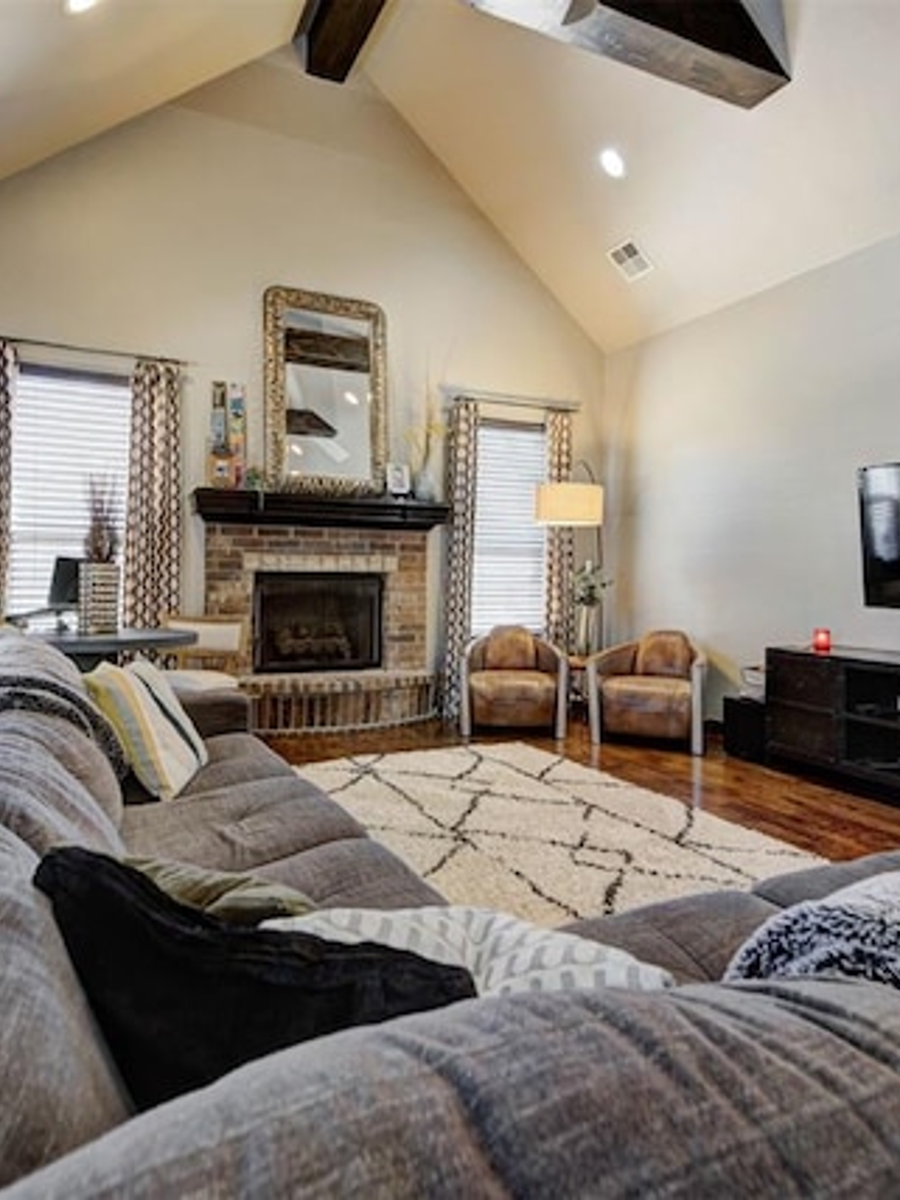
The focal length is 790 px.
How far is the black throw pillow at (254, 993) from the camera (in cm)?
62.4
